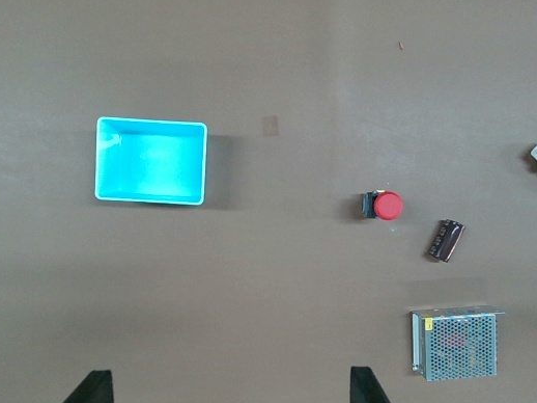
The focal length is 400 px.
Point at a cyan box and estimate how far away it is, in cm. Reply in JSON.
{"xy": [151, 160], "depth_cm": 59.7}
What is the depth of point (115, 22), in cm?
58.1
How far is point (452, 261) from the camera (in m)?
0.626
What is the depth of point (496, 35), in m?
0.601
